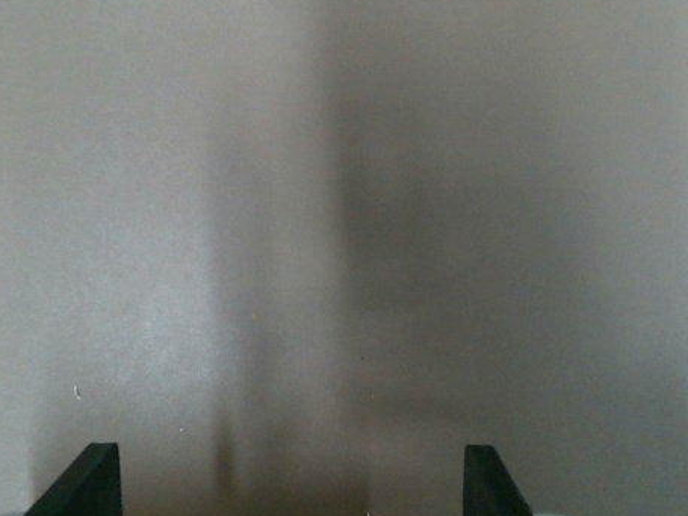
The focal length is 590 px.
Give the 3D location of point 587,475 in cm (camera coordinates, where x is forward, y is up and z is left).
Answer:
(33.6, -12.3, -13.7)

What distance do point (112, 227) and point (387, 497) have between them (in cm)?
20.5

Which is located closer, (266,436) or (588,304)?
(266,436)

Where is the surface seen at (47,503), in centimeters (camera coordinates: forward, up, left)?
(12.2, -5.1, 6.2)

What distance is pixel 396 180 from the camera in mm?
317

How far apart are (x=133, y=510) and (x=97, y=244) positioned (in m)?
0.139

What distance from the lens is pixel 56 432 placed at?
0.975 feet

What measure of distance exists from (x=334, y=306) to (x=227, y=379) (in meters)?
0.068

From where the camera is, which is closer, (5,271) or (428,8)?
(5,271)

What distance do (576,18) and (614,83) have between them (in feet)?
0.140

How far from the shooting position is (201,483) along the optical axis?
0.308m

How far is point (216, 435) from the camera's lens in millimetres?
308

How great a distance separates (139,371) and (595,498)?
261 mm

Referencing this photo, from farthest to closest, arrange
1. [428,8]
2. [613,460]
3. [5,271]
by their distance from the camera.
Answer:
[613,460] → [428,8] → [5,271]

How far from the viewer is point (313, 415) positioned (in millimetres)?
315

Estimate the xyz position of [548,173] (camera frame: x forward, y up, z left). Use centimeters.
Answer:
(32.8, 4.7, -11.4)

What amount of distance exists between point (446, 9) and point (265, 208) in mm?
147

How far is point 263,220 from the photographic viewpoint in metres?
0.308

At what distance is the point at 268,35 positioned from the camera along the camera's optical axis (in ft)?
1.001

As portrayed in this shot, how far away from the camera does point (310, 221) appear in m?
0.311

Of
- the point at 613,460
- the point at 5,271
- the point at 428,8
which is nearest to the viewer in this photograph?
the point at 5,271

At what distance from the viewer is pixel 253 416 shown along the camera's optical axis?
1.019ft

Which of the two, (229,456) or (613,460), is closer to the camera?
(229,456)
